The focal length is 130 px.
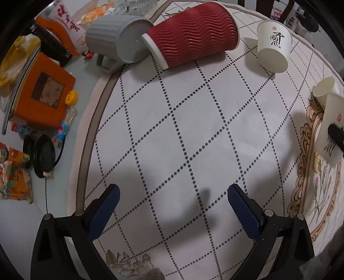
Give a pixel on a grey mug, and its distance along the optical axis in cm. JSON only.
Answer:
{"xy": [116, 40], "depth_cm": 11.3}

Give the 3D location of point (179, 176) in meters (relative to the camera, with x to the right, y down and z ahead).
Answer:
(0.008, 0.034, 0.146)

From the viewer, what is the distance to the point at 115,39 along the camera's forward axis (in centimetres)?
11.1

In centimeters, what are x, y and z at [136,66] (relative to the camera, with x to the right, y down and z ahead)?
(-5.6, -12.3, 17.4)

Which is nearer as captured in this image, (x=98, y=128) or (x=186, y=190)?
(x=186, y=190)

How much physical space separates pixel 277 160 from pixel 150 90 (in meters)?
0.193

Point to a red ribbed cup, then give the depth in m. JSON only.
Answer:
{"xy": [191, 34], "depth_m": 0.108}

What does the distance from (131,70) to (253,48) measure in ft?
0.720

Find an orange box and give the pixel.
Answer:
[43,92]

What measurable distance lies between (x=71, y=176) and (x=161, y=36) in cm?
24.0

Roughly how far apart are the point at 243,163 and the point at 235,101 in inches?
3.08

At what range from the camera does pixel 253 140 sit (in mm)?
140

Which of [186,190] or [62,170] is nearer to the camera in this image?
[186,190]

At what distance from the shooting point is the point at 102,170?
159 millimetres

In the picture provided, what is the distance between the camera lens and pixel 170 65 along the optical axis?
14.3cm

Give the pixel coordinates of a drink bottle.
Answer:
(64, 28)

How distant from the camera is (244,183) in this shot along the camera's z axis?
0.135m

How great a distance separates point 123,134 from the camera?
0.528ft

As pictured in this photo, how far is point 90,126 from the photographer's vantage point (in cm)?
17.0

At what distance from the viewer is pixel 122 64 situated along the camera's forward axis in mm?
164
